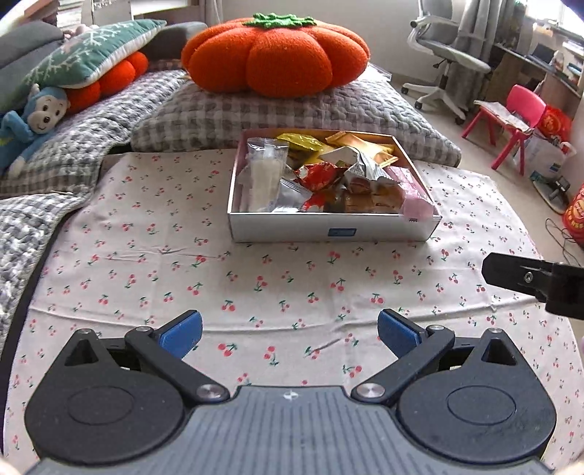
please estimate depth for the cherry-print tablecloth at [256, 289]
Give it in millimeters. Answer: It's about 278 millimeters away.
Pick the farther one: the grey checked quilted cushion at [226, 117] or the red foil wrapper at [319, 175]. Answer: The more distant is the grey checked quilted cushion.
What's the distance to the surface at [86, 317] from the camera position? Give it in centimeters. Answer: Approximately 23.8 centimeters.
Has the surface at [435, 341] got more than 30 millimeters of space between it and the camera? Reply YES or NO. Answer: YES
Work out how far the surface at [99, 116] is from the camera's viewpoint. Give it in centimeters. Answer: Roughly 41.4 centimeters from the viewpoint.
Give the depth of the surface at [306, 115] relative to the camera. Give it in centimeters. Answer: Somewhere near 42.3 centimeters.
